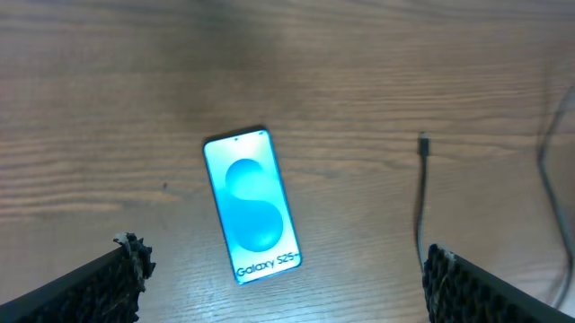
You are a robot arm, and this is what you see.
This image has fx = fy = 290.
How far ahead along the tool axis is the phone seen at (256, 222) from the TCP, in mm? 185 mm
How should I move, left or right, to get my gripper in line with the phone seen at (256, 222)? Left
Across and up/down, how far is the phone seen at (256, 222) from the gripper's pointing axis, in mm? Left by 36 mm and down by 128 mm
